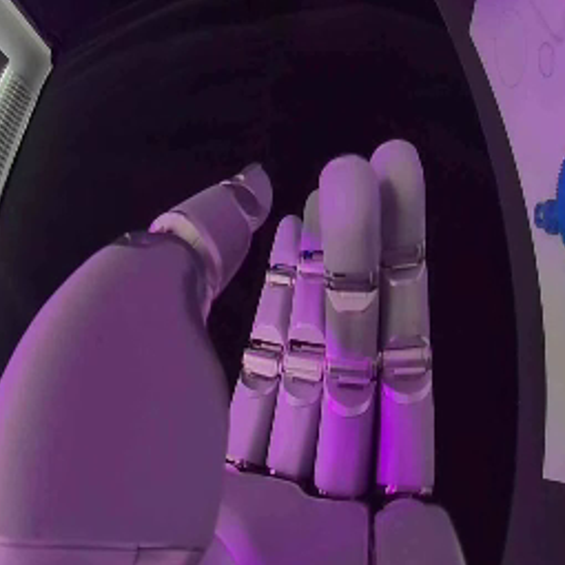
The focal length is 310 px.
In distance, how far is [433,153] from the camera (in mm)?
506

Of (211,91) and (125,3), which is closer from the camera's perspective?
(211,91)

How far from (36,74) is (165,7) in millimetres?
786

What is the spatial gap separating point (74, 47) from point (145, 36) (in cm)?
51.3

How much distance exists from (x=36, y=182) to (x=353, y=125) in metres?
1.023

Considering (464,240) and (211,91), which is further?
(211,91)

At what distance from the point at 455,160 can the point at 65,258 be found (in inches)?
36.37

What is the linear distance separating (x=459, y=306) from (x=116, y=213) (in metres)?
0.731

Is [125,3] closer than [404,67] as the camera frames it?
No

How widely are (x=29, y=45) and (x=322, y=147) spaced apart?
4.722 feet

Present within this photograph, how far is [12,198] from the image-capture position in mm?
836

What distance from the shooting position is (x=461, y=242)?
0.461m

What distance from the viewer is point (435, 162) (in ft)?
1.644

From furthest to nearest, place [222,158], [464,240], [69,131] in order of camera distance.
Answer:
[69,131] > [222,158] > [464,240]

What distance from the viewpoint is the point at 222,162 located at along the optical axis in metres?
0.602

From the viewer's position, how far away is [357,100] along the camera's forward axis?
0.564 meters

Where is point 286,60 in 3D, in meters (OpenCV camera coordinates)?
(0.027, -0.402, 0.627)

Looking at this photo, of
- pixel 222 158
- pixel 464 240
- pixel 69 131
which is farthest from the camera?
pixel 69 131

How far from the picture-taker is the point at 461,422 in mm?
415

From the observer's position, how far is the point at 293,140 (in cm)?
57.4

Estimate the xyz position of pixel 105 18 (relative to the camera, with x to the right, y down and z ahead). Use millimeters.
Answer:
(-680, -912, 929)

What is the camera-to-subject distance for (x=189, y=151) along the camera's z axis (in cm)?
63.2

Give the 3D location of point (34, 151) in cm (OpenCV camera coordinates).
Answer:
(-93.3, -43.2, 85.6)
